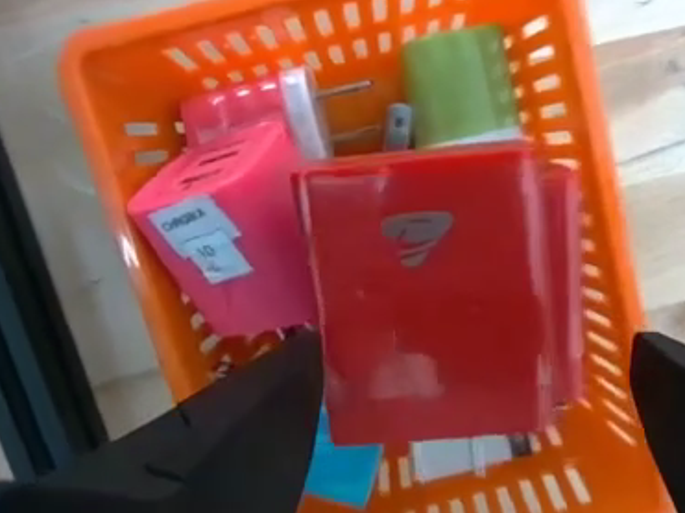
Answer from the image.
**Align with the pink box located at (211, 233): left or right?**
left

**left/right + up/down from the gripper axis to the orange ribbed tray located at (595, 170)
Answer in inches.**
1.0 in right, 1.0 in up

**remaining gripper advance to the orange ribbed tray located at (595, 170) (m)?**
0.033 m

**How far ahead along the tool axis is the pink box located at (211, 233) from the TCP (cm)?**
2.0 cm

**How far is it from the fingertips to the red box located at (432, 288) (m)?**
0.015 m

